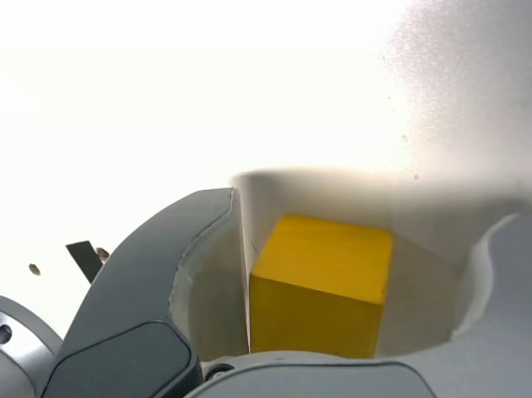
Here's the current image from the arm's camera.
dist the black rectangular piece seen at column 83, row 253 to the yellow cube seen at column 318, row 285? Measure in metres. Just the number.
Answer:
0.147
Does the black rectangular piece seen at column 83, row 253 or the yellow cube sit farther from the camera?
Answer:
black rectangular piece
